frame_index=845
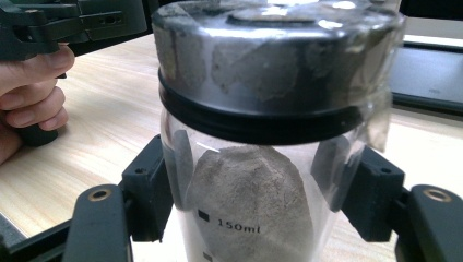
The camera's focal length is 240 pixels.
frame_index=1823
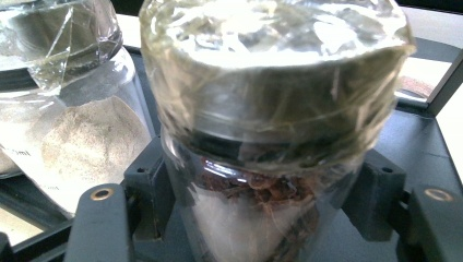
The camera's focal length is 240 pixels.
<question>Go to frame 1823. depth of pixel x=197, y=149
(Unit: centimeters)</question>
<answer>approx. 7 centimetres</answer>
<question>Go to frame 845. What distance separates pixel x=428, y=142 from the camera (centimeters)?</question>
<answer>approx. 18 centimetres</answer>
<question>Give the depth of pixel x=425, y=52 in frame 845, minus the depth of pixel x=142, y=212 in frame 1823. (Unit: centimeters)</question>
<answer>23 centimetres</answer>
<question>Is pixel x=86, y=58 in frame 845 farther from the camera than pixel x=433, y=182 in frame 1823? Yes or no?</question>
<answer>yes</answer>
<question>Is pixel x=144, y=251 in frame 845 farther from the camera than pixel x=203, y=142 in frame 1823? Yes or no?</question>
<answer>yes</answer>
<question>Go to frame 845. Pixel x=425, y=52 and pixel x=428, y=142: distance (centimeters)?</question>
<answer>approx. 21 centimetres</answer>
